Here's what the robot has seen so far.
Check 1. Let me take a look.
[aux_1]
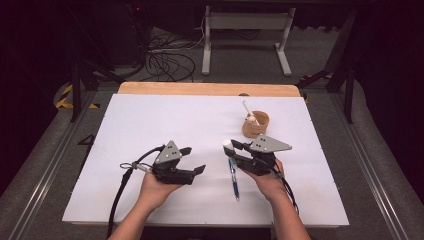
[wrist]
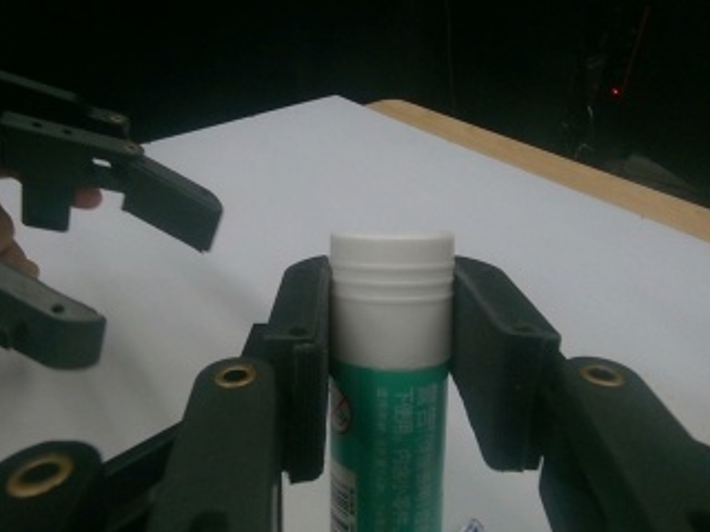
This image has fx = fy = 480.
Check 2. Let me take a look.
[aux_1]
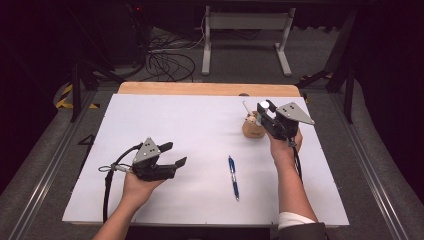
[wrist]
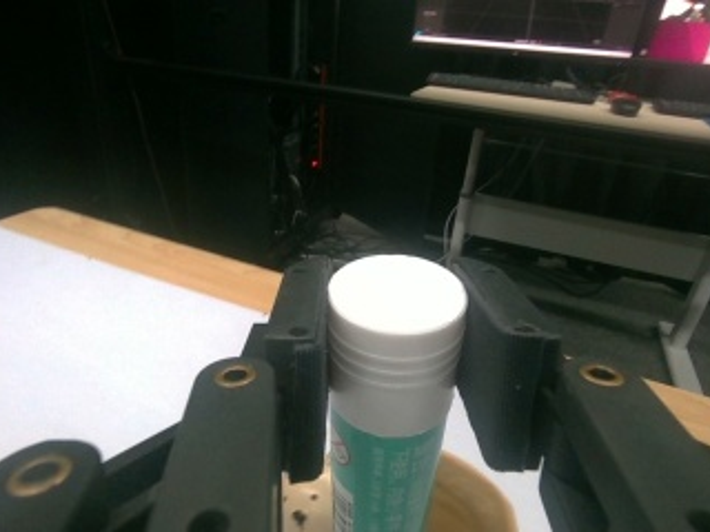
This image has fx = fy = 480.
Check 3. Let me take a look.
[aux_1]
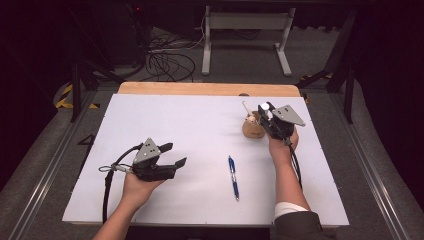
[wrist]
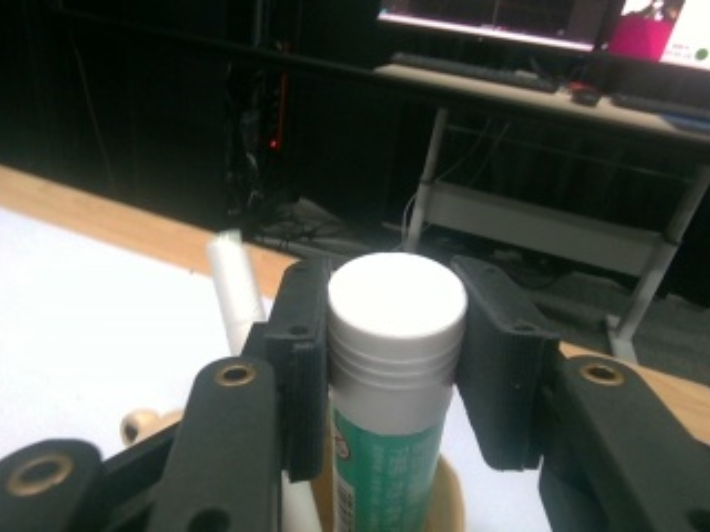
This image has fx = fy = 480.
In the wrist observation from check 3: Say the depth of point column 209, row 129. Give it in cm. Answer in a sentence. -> Point column 209, row 129 is at a depth of 138.5 centimeters.
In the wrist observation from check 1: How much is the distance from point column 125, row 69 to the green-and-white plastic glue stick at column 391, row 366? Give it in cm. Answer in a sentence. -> The straight-line distance between point column 125, row 69 and the green-and-white plastic glue stick at column 391, row 366 is 101.0 centimeters.
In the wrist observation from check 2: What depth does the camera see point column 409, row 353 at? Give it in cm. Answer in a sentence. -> Point column 409, row 353 has a depth from the camera of 8.1 centimeters.
